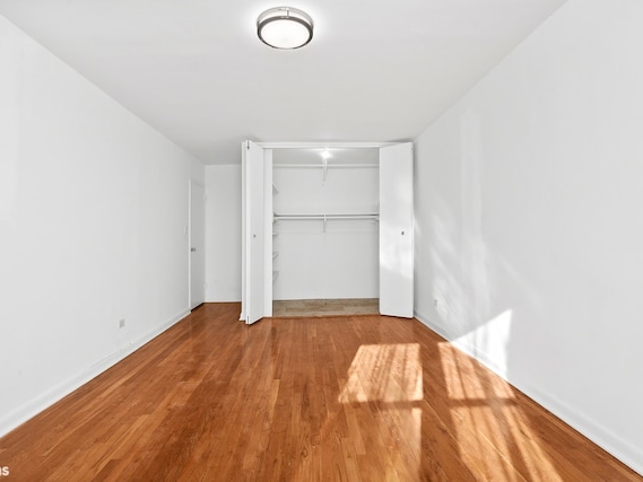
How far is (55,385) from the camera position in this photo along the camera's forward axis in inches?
93.7

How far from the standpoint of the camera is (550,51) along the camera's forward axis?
214 centimetres

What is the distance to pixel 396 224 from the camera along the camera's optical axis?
15.6ft

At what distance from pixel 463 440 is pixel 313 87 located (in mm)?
2808

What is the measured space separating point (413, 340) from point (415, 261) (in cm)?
130

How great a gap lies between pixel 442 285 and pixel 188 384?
107 inches

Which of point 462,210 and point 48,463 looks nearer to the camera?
point 48,463

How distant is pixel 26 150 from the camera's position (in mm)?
2184

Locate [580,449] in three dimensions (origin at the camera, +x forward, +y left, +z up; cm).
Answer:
(175, -131, -106)

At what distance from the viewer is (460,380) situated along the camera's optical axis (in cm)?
263

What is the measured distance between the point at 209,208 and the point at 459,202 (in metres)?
4.28

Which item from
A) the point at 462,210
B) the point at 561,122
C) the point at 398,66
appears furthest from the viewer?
the point at 462,210

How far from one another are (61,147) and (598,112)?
342 centimetres

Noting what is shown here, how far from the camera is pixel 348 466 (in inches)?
64.8

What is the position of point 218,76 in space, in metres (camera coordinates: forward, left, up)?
(2.78, 0.83, 1.33)

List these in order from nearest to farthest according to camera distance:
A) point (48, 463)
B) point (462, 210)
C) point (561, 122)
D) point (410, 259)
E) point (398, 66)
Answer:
1. point (48, 463)
2. point (561, 122)
3. point (398, 66)
4. point (462, 210)
5. point (410, 259)

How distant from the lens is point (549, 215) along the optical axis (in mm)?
2175

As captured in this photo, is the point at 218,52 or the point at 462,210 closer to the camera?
the point at 218,52

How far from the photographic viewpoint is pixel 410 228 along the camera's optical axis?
15.3ft

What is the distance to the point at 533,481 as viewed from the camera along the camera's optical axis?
154cm

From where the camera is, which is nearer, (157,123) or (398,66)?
(398,66)

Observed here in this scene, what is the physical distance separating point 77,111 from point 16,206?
0.98 metres

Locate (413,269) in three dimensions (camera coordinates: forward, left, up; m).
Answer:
(4.72, -1.25, -0.39)
